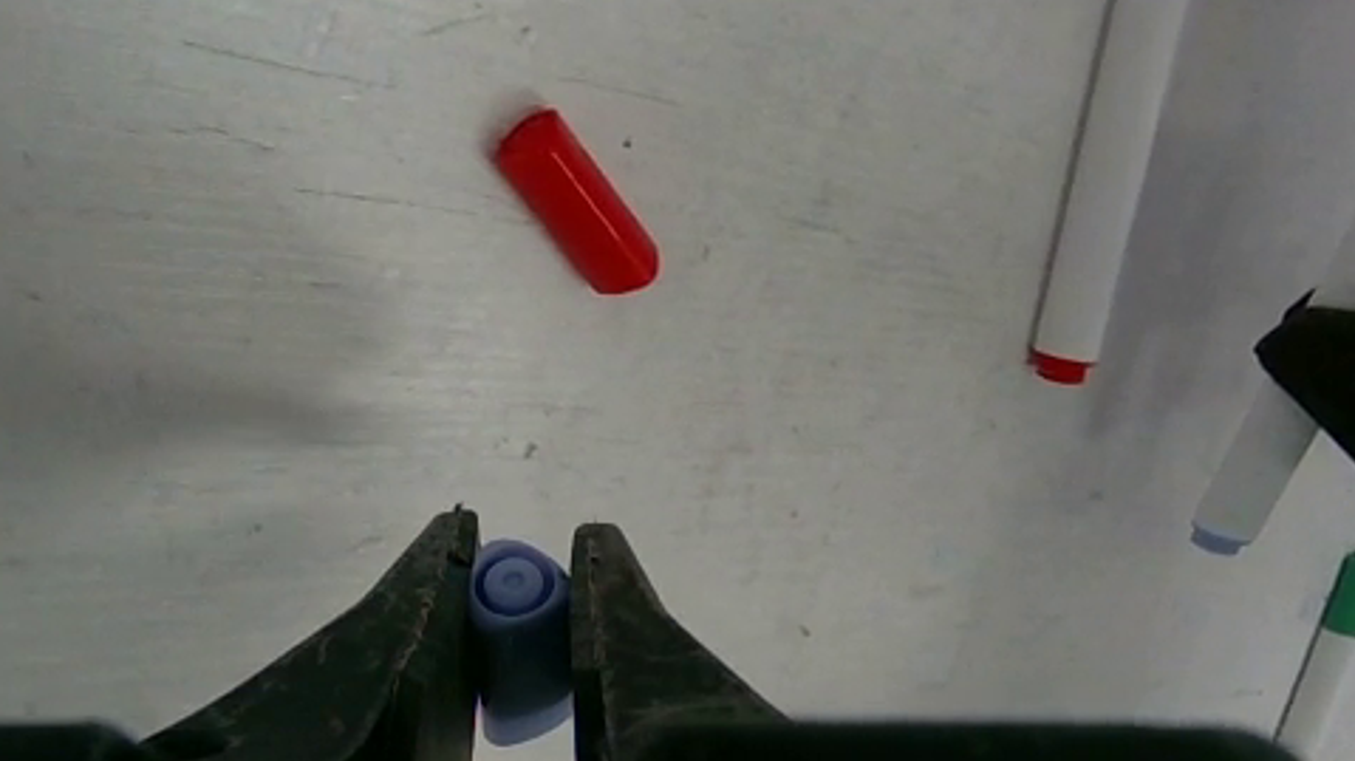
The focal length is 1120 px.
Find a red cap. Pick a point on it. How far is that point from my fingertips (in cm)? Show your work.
Where the fingertips would meet: pixel (530, 546), depth ≈ 14.9 cm
Red cap: pixel (544, 162), depth ≈ 16.2 cm
Forward = object depth − fingertip depth = 16.2 − 14.9 = 1.3 cm
Right of the fingertips ≈ 0.2 cm
Down from the fingertips ≈ -5.4 cm
Distance = √(forward² + right² + down²) = √(1.3² + 0.2² + (-5.4)²) = 5.6 cm
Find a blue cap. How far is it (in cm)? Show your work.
Location: (519, 601)
Edge pixels: (517, 541), (524, 738)
Apparent size = √((524 − 517)² + (738 − 541)²) = 197 px
Real size ≈ 2.4 cm
Depth = focal length × real size ÷ apparent size = 1120 × 2.4 ÷ 197 = 13.6 cm
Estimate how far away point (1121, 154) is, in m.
0.224
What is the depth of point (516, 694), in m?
0.129
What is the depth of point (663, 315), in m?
0.195
